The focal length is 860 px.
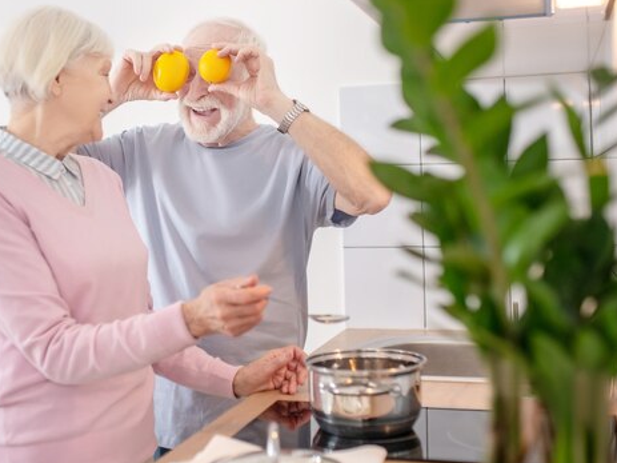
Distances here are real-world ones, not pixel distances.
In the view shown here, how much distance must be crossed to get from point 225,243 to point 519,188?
4.63 ft

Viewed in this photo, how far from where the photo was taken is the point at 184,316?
121cm

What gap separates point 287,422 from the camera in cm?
128

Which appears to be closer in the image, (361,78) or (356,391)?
(356,391)

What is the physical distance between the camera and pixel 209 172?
1920 mm

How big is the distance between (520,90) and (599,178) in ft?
6.87

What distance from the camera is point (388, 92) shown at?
2712 millimetres

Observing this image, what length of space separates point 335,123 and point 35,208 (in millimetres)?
1553

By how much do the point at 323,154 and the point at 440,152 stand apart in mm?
1213

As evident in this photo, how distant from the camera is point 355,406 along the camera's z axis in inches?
45.9

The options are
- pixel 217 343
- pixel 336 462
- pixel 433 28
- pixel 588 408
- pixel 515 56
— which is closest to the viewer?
pixel 433 28

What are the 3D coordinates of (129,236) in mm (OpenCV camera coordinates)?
(-301, 9, 1451)

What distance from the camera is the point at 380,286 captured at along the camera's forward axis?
275cm

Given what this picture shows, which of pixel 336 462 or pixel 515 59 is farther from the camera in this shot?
pixel 515 59

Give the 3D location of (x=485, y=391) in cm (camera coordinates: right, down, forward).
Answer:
(31, 28, 151)

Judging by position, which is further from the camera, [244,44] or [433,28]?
[244,44]

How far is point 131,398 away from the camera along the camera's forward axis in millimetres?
1390

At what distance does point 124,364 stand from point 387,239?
161cm

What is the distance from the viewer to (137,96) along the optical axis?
2.03 m

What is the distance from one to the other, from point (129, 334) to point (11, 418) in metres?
0.27

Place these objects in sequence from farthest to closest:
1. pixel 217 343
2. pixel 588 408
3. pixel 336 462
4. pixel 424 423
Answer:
pixel 217 343, pixel 424 423, pixel 336 462, pixel 588 408

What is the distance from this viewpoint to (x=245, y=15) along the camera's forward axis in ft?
9.36

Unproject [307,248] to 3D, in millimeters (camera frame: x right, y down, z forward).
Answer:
(-3, 39, 1960)
